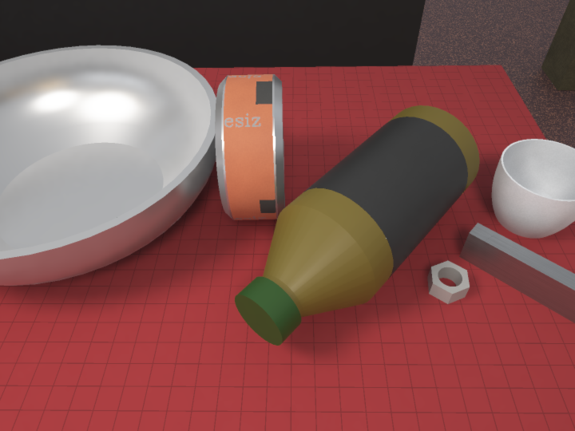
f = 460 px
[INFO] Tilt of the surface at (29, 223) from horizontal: 0 degrees
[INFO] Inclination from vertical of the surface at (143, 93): 33 degrees
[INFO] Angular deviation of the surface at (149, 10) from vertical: 0 degrees
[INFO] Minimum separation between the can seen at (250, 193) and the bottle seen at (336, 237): 0.7 cm
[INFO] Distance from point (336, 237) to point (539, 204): 12.5 cm
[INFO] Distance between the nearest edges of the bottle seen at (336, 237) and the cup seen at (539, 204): 1.1 cm
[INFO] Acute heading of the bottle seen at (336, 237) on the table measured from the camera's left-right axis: 49 degrees
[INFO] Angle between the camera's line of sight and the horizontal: 47 degrees
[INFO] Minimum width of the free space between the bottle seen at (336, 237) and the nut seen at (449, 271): 1.4 cm
